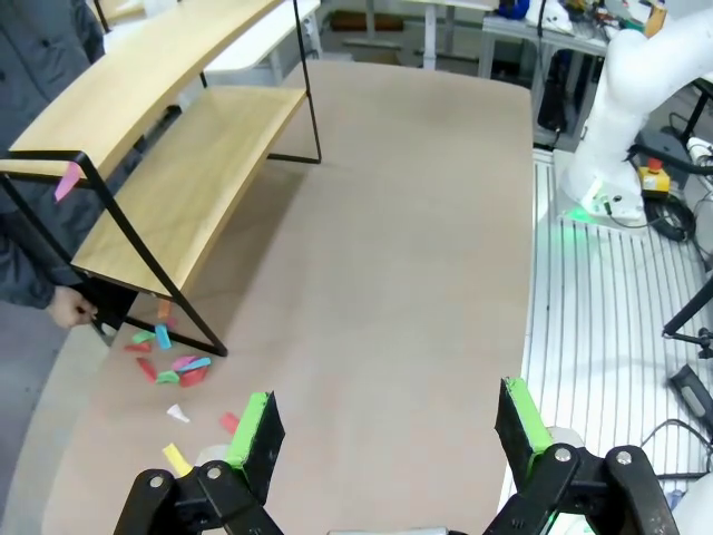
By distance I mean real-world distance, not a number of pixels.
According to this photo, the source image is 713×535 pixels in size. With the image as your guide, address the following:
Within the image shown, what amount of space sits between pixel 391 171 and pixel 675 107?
2.423m

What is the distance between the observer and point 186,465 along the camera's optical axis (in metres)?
0.450

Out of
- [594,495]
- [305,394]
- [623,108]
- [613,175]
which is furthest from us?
[613,175]

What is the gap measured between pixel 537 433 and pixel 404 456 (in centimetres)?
38.8

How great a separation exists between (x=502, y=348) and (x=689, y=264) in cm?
63.1

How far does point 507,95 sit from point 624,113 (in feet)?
1.023

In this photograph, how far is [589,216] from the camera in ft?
2.642

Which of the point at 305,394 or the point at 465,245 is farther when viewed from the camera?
the point at 465,245

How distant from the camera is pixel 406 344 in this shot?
1.745ft

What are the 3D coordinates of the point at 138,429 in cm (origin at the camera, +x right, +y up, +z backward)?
(-30.9, -21.6, -47.6)

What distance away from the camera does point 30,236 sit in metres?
0.545

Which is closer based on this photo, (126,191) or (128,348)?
(126,191)

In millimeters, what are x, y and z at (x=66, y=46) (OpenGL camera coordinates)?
(-492, 381, -465)

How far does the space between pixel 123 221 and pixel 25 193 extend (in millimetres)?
419

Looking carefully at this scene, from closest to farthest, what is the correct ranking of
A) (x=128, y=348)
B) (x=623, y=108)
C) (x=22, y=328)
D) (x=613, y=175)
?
1. (x=128, y=348)
2. (x=623, y=108)
3. (x=613, y=175)
4. (x=22, y=328)

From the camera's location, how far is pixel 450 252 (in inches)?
24.02

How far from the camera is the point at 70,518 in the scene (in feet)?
1.294

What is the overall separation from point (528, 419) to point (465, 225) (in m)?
0.558

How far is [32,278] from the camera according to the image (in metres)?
0.575

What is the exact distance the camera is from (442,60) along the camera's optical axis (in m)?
2.696

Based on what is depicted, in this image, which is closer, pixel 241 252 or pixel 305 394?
pixel 305 394

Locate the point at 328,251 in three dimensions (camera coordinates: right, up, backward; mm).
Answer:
(-51, 36, -624)

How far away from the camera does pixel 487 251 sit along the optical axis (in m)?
0.608
